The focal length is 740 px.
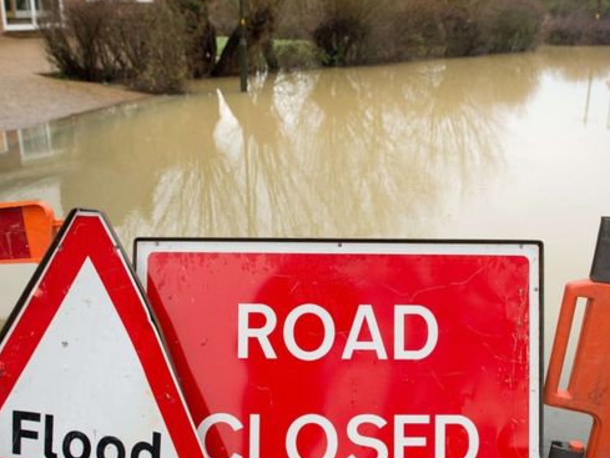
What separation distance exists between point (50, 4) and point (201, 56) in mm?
4440

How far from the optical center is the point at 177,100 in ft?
57.0

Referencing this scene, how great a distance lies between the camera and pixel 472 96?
18852 millimetres

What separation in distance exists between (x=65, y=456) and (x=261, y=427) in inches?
22.1

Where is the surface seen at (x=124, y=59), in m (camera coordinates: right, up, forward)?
(-4.73, 4.43, 19.48)

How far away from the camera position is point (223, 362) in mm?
2221

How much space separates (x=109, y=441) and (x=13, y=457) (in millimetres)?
293

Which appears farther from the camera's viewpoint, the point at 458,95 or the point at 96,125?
the point at 458,95

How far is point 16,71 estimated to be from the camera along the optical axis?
20.2 meters

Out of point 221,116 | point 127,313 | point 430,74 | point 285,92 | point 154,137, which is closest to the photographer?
point 127,313

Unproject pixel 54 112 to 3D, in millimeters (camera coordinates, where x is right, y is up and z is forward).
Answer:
(-5139, 2377, 15271)

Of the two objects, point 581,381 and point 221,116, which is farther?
point 221,116

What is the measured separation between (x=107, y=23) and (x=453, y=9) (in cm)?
1955

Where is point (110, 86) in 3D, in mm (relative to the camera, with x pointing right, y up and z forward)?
(-4970, 3632, 19025)

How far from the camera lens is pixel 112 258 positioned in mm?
2112

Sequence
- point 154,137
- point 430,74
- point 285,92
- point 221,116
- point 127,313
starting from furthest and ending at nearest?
point 430,74
point 285,92
point 221,116
point 154,137
point 127,313

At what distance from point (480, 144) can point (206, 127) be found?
4.81 m

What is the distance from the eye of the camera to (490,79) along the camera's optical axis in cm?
2378

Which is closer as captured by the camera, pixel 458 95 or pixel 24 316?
pixel 24 316

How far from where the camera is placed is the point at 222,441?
2.20 m

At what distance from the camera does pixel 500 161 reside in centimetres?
1046

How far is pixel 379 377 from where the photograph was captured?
7.23 feet

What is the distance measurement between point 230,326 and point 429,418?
663mm
